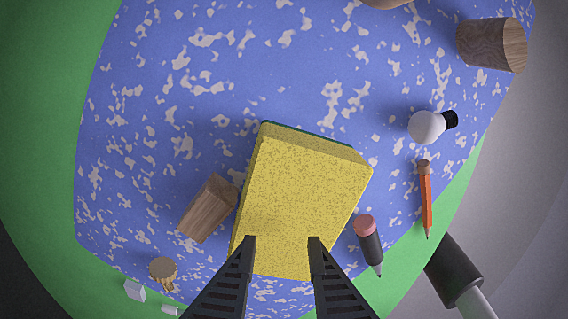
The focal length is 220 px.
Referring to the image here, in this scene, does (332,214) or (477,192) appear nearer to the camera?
(332,214)

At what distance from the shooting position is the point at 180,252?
0.183 meters

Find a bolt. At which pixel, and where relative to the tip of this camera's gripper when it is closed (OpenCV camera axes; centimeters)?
[163,272], offset (-11.0, 6.1, 5.3)

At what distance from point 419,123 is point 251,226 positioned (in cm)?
12.3

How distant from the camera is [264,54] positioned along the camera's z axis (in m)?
0.122

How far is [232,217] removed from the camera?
16.8cm

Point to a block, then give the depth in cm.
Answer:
(208, 208), 13.3 cm

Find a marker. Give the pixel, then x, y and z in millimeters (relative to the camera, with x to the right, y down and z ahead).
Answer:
(369, 241), at (69, 66, 163)

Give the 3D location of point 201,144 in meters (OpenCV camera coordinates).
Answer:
(-0.056, -0.010, 0.143)

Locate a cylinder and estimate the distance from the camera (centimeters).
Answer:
[493,43], 8.3 centimeters

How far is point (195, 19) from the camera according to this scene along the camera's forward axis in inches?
4.33

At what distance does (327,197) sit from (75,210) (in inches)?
9.99

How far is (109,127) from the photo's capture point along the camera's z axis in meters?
0.132

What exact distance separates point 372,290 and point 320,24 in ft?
0.916

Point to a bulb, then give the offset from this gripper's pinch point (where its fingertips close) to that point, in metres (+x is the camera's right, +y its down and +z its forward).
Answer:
[430,125], offset (0.095, -0.066, 0.006)

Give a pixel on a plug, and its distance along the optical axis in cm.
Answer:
(171, 309), 21.8 cm

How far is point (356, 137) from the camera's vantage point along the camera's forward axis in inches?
5.75

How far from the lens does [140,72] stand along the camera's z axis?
11.9 centimetres

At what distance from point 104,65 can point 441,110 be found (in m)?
0.254

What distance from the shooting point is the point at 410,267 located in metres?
0.215

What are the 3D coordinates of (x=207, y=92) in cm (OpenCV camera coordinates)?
(-4.8, -4.2, 12.9)

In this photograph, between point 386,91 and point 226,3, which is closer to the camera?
point 226,3

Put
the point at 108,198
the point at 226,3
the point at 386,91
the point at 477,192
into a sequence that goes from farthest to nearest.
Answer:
the point at 477,192
the point at 108,198
the point at 386,91
the point at 226,3
